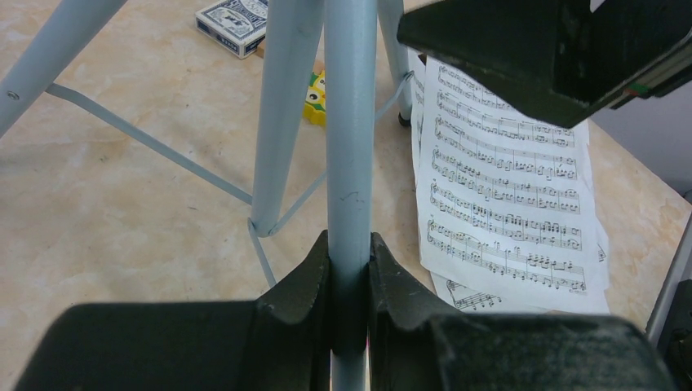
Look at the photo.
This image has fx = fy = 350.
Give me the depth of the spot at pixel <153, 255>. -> 26.2 centimetres
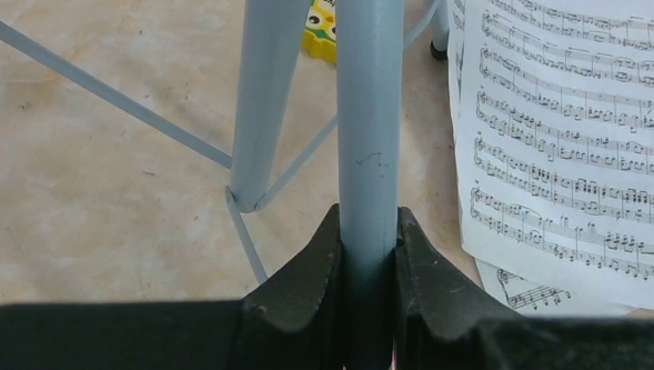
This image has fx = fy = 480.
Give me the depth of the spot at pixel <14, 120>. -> 29.4 centimetres
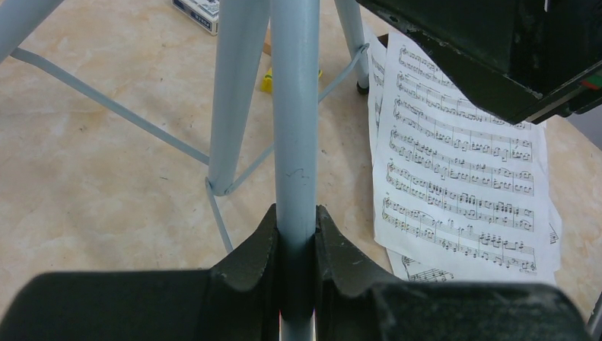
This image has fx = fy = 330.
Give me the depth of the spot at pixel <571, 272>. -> 36.0 centimetres
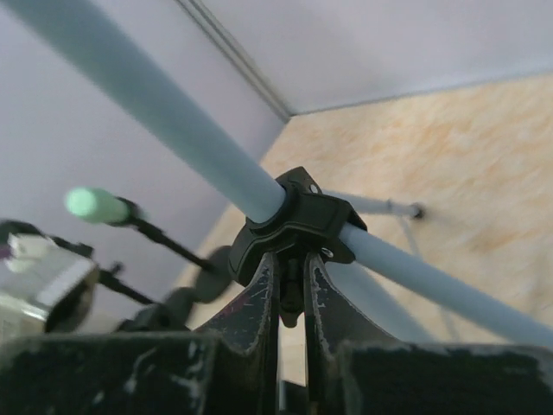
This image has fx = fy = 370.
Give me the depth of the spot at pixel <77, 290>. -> 19.0 centimetres
